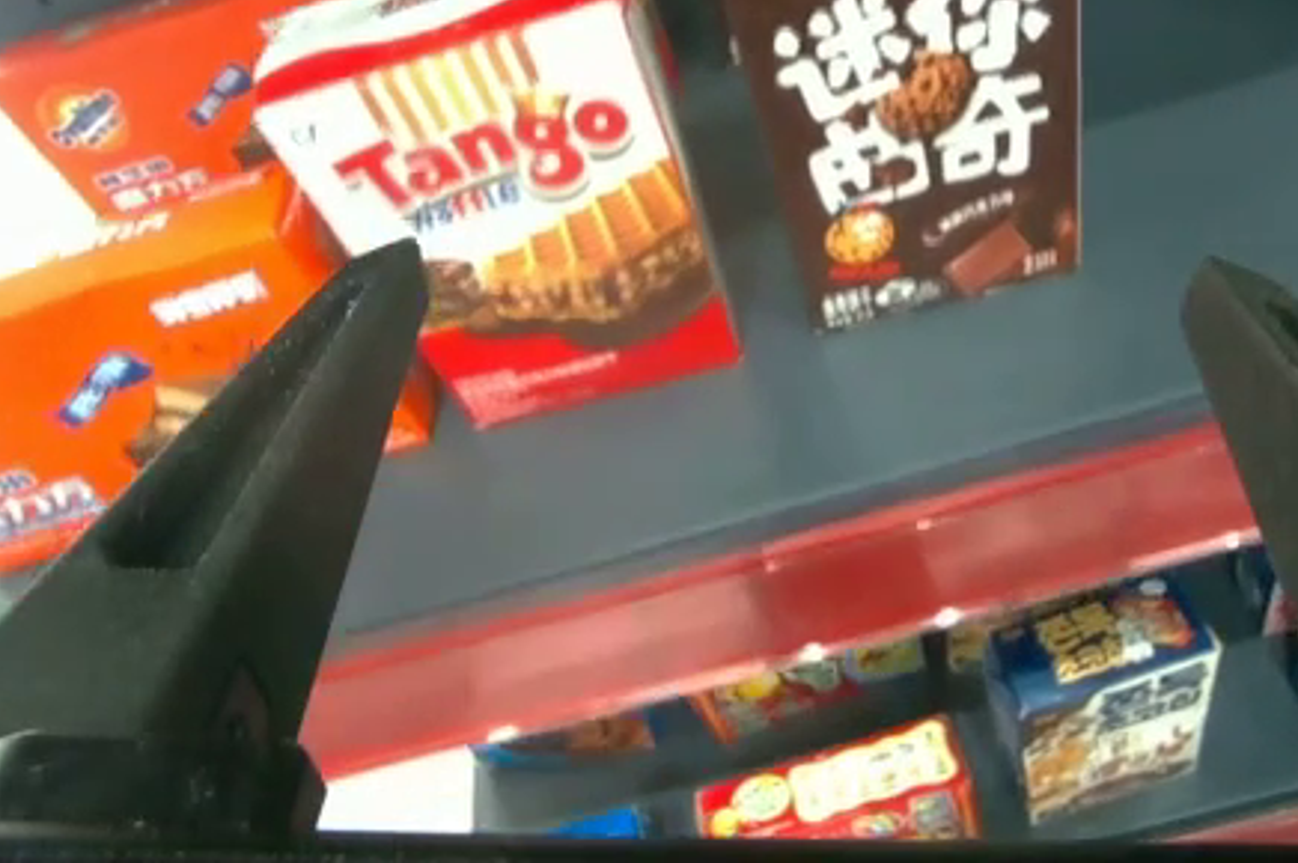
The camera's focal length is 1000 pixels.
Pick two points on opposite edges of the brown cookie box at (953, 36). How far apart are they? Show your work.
Physical size ≈ 8.8 cm
Opposite edges: (751, 85), (1076, 8)
Size in the image = √((1076 - 751)² + (85 - 8)²) = 334 px
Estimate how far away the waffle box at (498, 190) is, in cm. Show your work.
Physical size ≈ 9.8 cm
Opposite edges: (336, 234), (678, 142)
Size in the image = √((678 - 336)² + (234 - 142)²) = 354 px
Depth = focal length × physical size / size in the image = 1000 × 9.8 / 354 = 27.7 cm
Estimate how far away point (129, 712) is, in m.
0.069
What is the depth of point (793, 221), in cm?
29.9
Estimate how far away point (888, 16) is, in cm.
25.6
